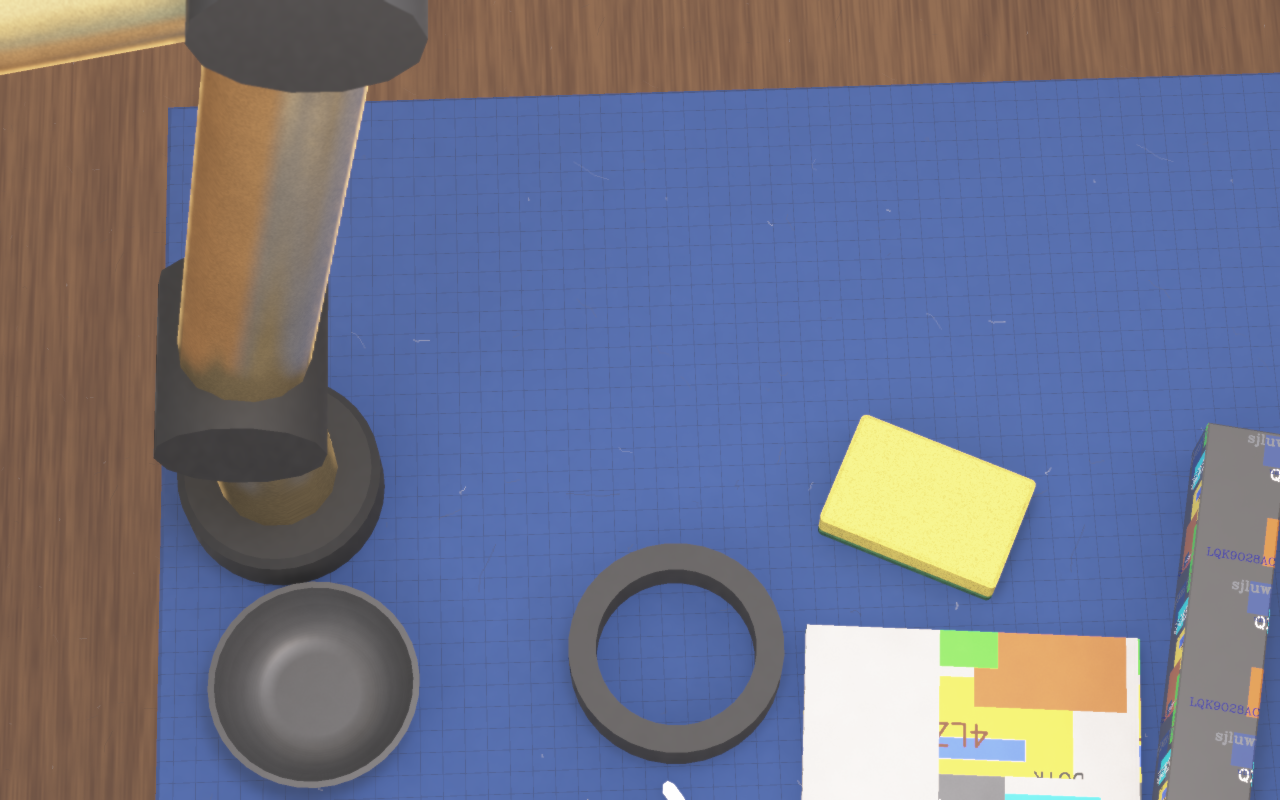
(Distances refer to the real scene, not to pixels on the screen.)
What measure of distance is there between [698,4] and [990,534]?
120.1 centimetres

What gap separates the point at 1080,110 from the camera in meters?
1.552

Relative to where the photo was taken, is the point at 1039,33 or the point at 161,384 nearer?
the point at 161,384

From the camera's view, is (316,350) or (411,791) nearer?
(316,350)

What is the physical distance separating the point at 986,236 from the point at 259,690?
1.400 feet

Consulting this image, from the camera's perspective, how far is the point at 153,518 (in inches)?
95.42

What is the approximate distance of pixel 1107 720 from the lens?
1435 mm

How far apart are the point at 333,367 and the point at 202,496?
103mm

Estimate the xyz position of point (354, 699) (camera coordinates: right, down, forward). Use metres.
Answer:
(-0.136, 0.143, 1.444)

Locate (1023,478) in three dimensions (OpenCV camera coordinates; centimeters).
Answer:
(18.4, 3.8, 146.0)

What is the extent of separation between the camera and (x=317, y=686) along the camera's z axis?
56.94 inches

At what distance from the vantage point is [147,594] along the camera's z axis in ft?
7.882

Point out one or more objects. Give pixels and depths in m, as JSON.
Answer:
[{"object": "sponge", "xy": [926, 507], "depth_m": 1.455}, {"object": "bowl", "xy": [313, 684], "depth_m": 1.447}]

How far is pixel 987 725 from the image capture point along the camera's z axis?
4.705 ft

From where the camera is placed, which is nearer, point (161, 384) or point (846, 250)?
point (161, 384)

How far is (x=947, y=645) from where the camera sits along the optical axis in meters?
1.447

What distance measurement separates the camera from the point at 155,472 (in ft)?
7.994

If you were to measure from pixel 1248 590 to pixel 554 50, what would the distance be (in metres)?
1.258
